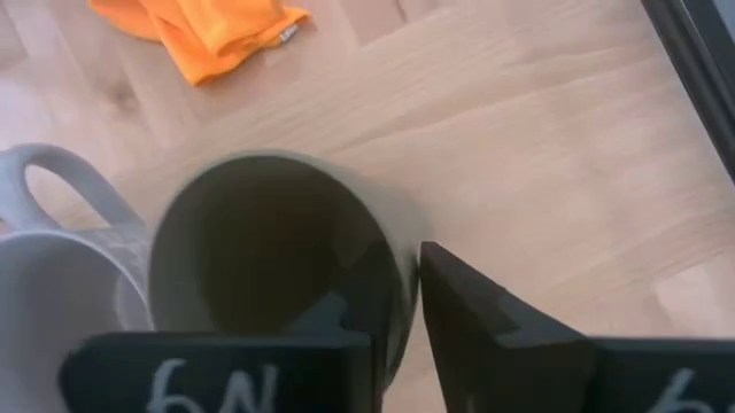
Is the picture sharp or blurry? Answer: The picture is somewhat blurry, with soft edges on most things.
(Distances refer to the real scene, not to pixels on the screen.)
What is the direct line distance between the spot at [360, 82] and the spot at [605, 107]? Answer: Just about 14.1 cm.
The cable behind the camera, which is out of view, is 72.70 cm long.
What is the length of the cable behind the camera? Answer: 72.70 cm
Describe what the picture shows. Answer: Dark gripper fingers are at a grey cup on a pale wooden surface, with a pale mug beside it and an orange cloth near the top.
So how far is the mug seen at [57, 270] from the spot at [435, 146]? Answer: Around 21.0 cm.
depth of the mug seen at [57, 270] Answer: The depth is 18.4 cm.
